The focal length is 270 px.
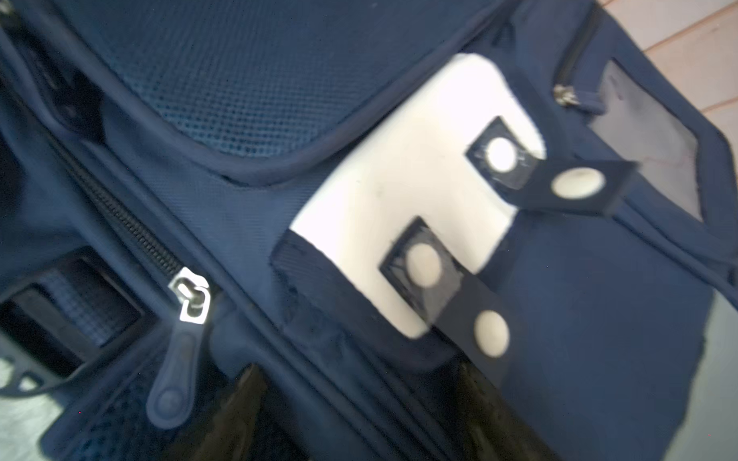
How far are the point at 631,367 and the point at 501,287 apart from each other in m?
0.071

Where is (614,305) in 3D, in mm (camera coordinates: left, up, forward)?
(-109, -31, 127)

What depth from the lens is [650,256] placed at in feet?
0.452

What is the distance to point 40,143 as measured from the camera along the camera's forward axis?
7.7 centimetres

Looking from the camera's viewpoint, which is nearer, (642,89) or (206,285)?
(206,285)

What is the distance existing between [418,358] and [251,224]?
6.7 centimetres

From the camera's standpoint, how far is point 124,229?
0.268ft

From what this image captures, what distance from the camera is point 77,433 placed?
71 millimetres

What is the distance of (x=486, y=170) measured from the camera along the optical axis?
0.113 metres

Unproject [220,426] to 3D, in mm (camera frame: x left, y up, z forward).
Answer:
(35, -43, 62)

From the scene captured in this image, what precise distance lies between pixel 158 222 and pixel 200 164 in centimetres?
3.0

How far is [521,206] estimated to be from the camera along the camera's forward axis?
11.2 centimetres

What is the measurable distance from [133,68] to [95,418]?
0.092 meters

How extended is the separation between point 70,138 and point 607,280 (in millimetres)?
209

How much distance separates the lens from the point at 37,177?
0.078m

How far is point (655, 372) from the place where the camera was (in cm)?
12.5

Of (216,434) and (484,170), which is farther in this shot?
(484,170)

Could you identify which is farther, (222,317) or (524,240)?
(524,240)

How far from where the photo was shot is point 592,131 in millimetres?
144

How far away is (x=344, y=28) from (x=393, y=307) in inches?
3.65

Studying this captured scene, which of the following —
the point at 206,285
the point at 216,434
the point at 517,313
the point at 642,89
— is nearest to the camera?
the point at 216,434

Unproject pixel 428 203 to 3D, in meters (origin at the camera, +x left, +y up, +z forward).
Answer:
(-0.022, 0.009, 0.101)

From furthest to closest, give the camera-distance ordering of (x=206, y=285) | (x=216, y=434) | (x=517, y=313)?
(x=517, y=313) > (x=206, y=285) > (x=216, y=434)
